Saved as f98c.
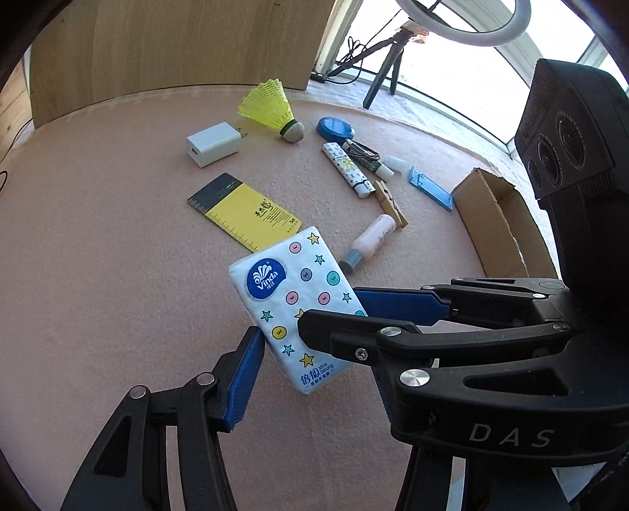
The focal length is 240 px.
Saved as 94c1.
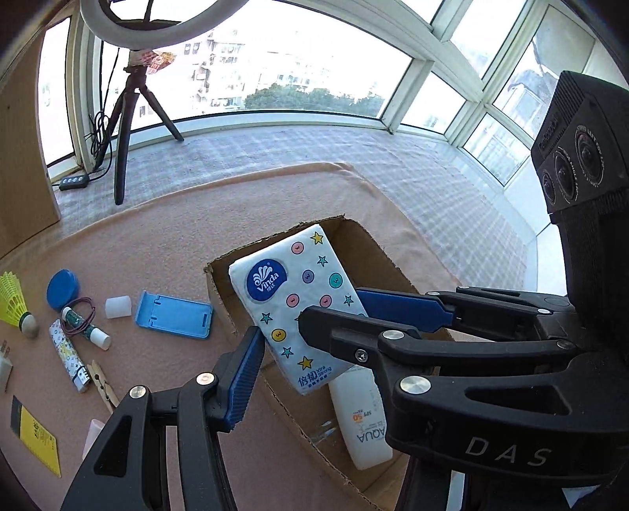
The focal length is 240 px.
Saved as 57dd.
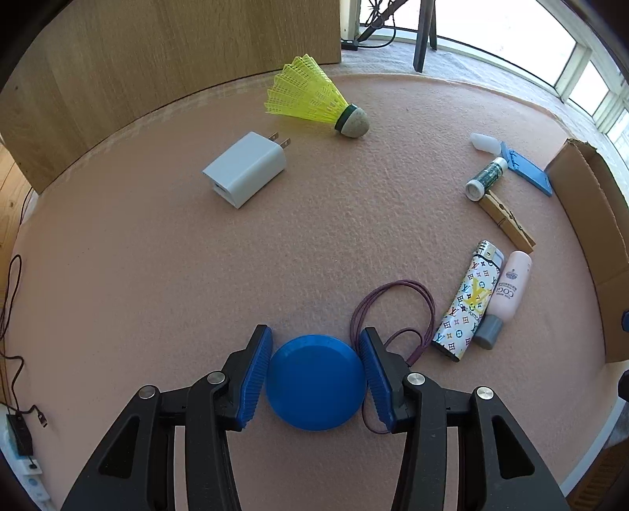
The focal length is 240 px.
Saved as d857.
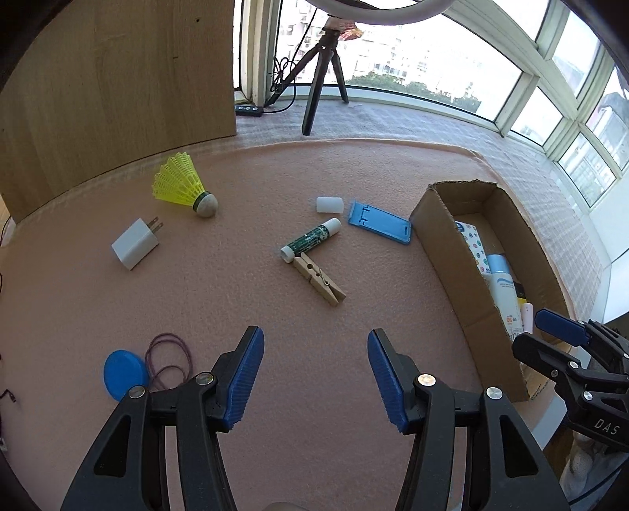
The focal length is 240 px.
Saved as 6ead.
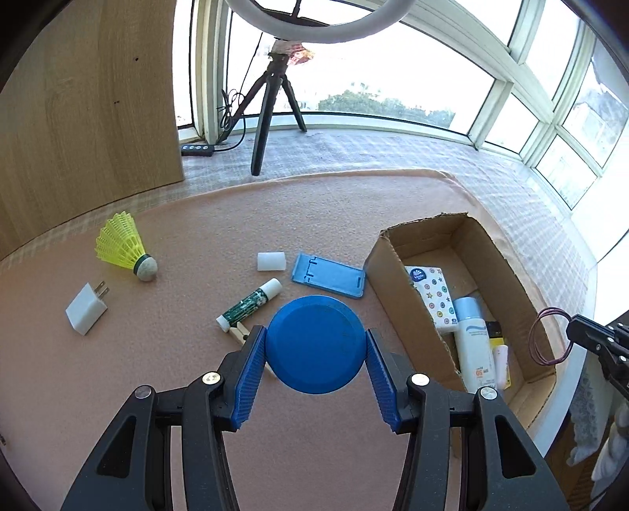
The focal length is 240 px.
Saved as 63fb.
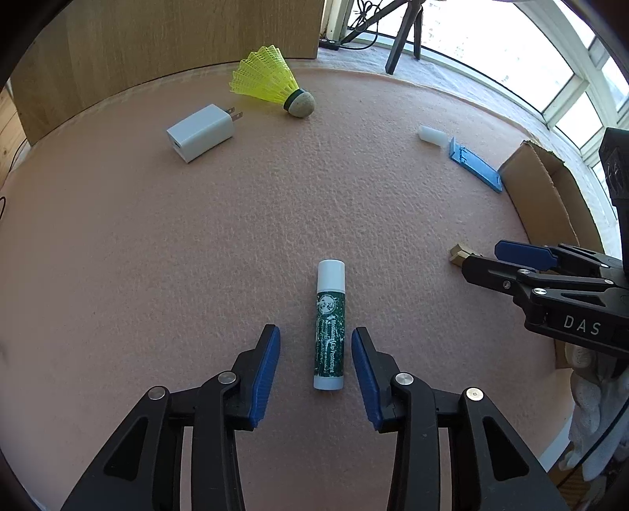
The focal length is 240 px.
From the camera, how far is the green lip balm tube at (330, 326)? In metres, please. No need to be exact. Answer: 0.12 m
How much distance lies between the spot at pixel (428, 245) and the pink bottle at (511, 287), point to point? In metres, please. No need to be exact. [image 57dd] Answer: 0.06 m
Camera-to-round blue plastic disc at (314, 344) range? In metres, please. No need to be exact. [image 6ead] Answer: 0.11 m
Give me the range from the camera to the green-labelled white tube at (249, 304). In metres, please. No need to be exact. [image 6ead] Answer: 0.21 m
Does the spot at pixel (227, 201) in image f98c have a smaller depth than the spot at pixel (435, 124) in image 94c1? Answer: Yes
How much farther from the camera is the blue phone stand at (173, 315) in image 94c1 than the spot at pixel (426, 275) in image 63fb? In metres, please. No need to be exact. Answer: 0.05 m
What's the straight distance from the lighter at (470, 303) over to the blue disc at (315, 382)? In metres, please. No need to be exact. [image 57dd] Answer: 0.10 m
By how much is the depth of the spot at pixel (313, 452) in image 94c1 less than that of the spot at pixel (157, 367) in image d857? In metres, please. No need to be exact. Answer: 0.03 m
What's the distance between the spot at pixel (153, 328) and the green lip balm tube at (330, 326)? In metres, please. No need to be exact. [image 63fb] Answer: 0.11 m
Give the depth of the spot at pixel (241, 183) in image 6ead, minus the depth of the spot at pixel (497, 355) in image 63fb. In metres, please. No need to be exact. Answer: 0.18 m
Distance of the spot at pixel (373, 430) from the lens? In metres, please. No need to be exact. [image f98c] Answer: 0.15 m
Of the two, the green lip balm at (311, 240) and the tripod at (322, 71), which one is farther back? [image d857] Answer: The tripod
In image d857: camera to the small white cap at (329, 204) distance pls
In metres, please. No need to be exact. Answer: 0.27 m
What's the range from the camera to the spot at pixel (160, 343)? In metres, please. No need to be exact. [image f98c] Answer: 0.13 m
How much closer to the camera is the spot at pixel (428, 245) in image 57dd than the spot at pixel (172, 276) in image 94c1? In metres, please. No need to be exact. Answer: 0.08 m
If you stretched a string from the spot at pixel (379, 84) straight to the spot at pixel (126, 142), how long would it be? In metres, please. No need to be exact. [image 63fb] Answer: 0.31 m
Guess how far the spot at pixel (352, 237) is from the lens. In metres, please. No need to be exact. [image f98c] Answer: 0.22 m
